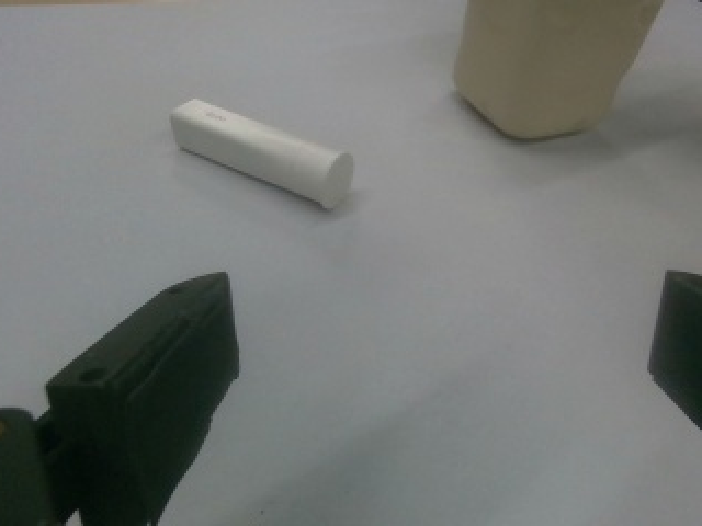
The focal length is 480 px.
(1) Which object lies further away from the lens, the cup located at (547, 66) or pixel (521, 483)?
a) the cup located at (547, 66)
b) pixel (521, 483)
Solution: a
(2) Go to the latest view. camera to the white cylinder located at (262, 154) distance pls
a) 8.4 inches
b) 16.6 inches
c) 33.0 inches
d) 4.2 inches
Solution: a
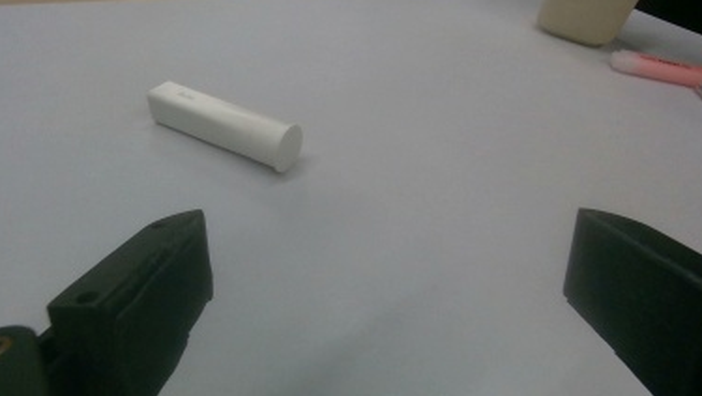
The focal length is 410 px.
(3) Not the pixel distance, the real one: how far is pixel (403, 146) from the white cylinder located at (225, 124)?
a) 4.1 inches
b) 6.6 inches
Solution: a
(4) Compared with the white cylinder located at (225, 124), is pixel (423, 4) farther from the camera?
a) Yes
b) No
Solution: a
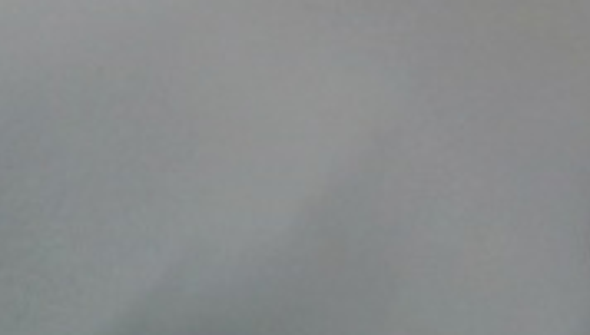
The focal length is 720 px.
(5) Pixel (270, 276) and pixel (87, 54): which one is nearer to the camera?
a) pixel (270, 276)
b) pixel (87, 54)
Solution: a
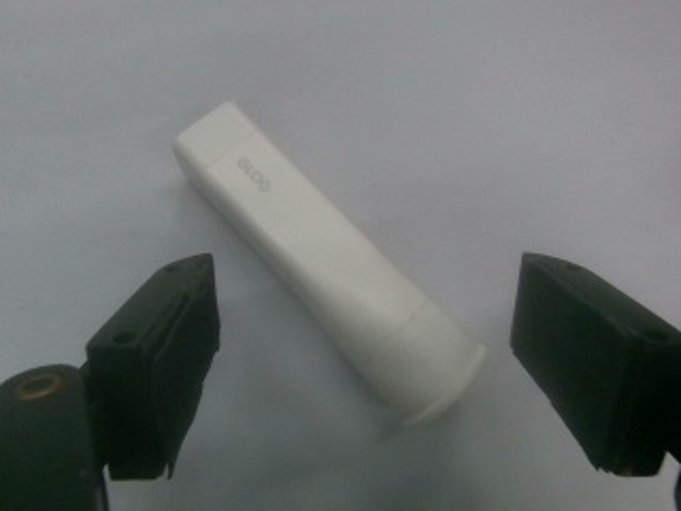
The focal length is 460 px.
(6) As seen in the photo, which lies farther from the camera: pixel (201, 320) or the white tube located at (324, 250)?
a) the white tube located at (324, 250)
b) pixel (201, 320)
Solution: a
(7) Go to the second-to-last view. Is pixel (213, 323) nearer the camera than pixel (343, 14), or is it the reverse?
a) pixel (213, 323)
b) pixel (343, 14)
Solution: a
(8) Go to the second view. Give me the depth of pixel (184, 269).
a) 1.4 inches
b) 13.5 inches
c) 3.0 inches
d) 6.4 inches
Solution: c
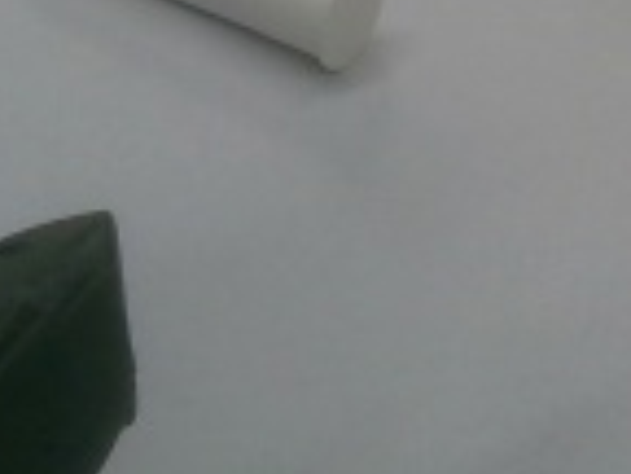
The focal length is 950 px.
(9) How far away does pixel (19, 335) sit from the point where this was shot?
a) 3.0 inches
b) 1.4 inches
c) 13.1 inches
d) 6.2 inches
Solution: a
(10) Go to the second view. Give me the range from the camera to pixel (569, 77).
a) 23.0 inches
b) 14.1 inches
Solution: b
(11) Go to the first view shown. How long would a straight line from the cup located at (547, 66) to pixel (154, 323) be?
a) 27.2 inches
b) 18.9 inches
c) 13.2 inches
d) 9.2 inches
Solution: d
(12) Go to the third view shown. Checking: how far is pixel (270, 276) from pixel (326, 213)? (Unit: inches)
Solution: 0.8 inches
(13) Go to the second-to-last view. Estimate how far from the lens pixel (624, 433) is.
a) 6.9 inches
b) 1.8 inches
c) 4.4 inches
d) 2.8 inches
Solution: d
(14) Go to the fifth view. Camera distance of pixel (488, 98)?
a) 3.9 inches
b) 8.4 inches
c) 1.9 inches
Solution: b
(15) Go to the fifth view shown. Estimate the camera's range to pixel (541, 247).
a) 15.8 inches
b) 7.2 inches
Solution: b
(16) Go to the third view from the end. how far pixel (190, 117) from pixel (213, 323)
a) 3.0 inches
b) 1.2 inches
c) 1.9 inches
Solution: c
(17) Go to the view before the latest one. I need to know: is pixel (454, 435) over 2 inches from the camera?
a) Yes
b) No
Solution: a
